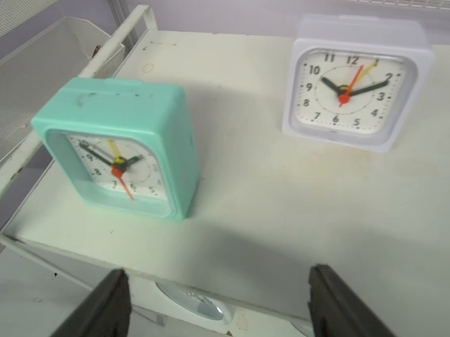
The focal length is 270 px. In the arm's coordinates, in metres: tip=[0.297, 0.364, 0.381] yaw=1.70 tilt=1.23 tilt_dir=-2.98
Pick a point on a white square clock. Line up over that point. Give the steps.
White square clock: pixel (356, 84)
Where the gripper would land: (226, 303)
Gap right in the image ≈ 0.072 m
Gap up in the image ≈ 0.081 m
Image right, in the arm's axes = (cos(yaw), sin(yaw)) = (cos(1.70), sin(1.70)) = (-0.129, 0.992)
Image up, in the arm's axes = (-sin(yaw), cos(yaw)) = (-0.992, -0.129)
Move = gap right × image right + gap up × image up = 0.072 × (-0.129, 0.992) + 0.081 × (-0.992, -0.129) = (-0.090, 0.061) m
Goal = tip + move = (0.297, 0.364) + (-0.090, 0.061) = (0.207, 0.425) m
Length of the move = √((-0.090)² + 0.061²) = 0.109 m
Lined up already (within 0.02 m)? 0.109 ≥ 0.02, so no
